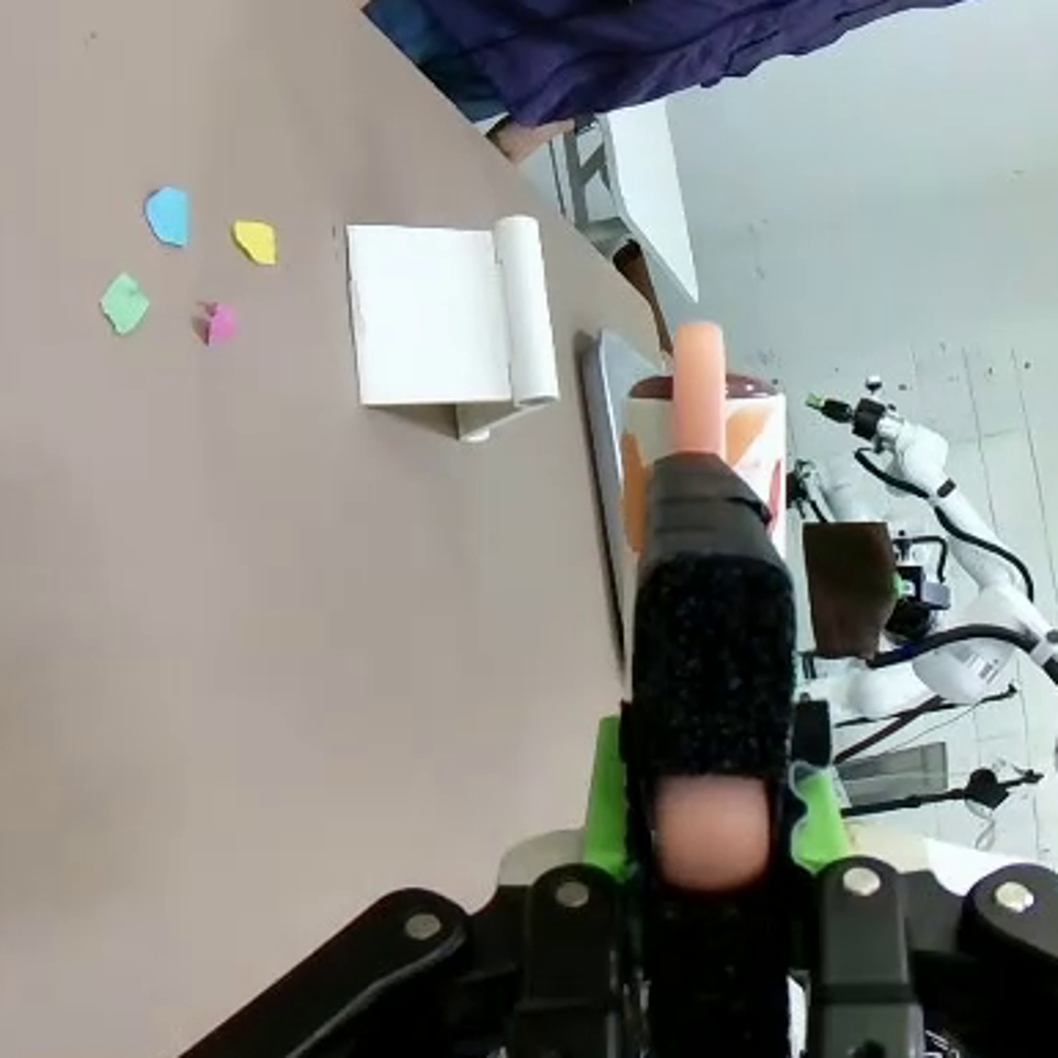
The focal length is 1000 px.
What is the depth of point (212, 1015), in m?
0.306
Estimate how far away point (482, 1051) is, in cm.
9.3
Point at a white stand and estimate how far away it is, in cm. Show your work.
Pixel: (452, 322)
Edge pixels: (355, 337), (550, 324)
Apparent span = sqrt((550 - 355)**2 + (337 - 324)**2) = 195 px
Actual span ~ 10.8 cm
Distance = focal length * actual span / apparent span = 1000 * 10.8 / 195 = 55.4 cm
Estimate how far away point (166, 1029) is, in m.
0.281
